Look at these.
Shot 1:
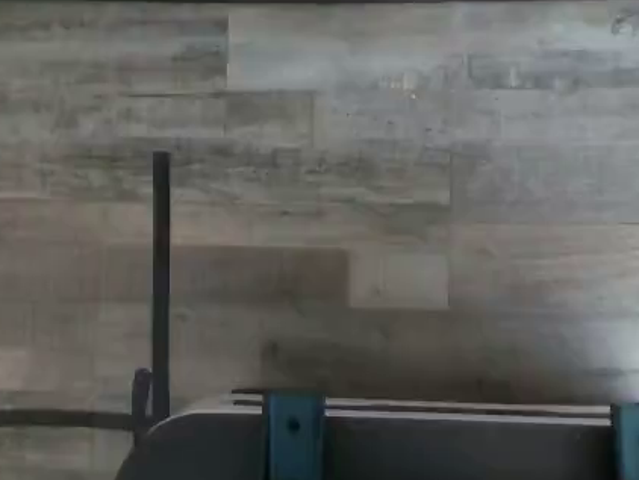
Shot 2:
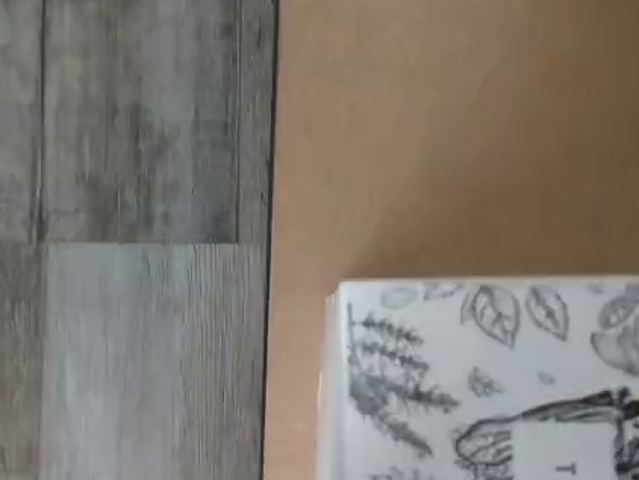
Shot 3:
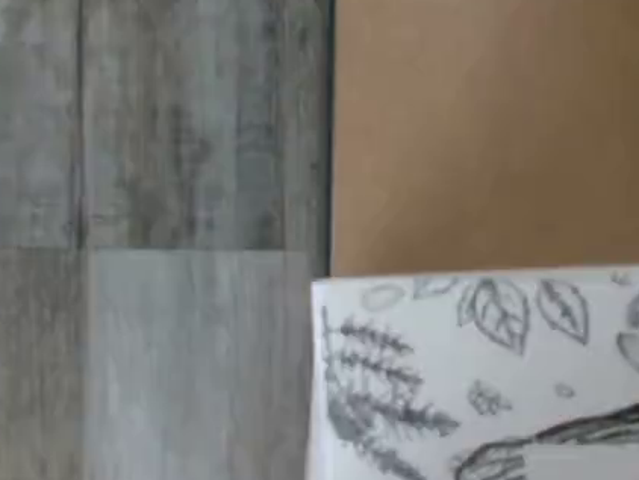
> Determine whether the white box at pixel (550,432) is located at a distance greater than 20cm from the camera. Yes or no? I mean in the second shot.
no
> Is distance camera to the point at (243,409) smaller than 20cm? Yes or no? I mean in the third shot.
no
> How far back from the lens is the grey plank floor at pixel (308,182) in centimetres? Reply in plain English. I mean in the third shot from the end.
98.9cm or so.
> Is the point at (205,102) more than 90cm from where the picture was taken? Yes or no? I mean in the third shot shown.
no
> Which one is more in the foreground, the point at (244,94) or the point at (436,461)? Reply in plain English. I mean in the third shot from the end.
Looks like the point at (436,461).
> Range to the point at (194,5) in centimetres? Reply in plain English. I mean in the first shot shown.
101.1cm or so.
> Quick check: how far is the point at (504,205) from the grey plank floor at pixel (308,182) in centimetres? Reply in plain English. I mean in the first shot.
Roughly 21.1cm.
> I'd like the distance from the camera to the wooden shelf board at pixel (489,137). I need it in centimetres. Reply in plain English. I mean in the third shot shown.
Depth: 31.7cm.
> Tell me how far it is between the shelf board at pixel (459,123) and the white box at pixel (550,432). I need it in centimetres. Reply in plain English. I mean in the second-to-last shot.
That's roughly 20.5cm.
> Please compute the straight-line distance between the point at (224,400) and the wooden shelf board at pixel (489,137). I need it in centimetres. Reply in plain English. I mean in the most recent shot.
Roughly 15.5cm in a straight line.
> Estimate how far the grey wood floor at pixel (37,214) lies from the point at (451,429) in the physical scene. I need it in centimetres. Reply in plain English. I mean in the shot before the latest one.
29.6cm or so.
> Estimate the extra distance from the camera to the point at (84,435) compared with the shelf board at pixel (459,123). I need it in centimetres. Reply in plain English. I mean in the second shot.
Approximately 5.9cm.
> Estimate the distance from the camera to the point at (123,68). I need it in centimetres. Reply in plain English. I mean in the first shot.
101.5cm from the camera.
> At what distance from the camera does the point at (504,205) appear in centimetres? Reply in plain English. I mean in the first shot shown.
96.6cm.
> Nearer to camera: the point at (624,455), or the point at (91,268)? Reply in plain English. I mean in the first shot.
The point at (624,455).
